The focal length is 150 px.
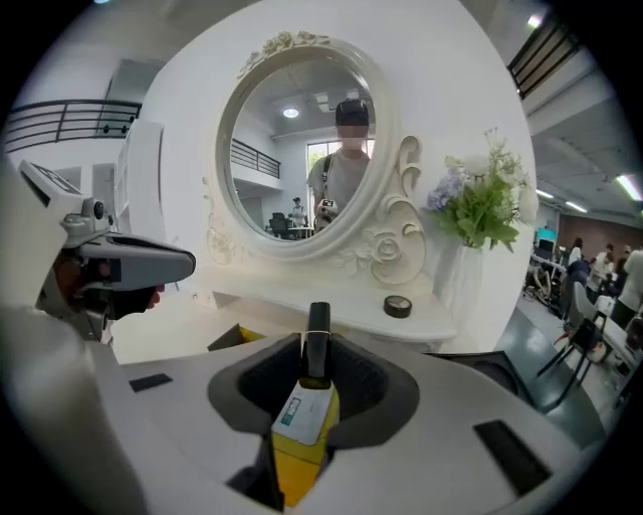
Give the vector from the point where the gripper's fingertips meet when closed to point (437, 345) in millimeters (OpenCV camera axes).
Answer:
(213, 93, 93)

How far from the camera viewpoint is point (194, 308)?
0.396 m

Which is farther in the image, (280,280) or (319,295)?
(280,280)

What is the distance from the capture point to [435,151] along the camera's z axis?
213mm

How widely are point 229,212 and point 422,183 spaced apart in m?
0.489

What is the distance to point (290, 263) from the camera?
381 mm

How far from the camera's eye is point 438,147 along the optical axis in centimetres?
21.0

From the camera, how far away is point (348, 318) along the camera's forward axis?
9.53 inches

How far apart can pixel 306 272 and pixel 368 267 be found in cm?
14.9

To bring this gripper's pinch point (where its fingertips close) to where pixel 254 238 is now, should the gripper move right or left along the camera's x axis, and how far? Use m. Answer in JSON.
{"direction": "left", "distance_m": 0.166}

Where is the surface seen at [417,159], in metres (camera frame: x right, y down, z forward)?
(0.189, -0.190, 0.225)

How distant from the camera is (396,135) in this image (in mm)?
220

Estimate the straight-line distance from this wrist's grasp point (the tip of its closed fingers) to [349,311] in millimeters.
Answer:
171

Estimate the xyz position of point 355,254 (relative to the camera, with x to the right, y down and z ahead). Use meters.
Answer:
(0.083, -0.011, 0.326)

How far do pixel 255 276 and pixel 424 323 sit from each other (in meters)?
0.421

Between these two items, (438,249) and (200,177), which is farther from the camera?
(200,177)

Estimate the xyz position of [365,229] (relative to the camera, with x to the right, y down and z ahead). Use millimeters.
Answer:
(99, -63, 301)

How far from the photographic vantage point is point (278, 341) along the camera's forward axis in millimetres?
94

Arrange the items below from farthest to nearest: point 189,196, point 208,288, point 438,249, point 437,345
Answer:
1. point 189,196
2. point 208,288
3. point 438,249
4. point 437,345

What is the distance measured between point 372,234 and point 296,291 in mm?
205

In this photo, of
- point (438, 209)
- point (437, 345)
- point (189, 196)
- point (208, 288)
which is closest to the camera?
point (437, 345)

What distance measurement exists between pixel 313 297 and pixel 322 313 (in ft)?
0.646

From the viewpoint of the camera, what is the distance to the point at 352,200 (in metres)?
0.289

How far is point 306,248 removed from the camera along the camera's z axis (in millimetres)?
347

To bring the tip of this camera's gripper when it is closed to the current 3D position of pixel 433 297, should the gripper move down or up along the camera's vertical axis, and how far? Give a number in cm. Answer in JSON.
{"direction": "down", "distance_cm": 2.8}

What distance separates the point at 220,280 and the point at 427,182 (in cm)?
55.6

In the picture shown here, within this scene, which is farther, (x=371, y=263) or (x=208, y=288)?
(x=208, y=288)
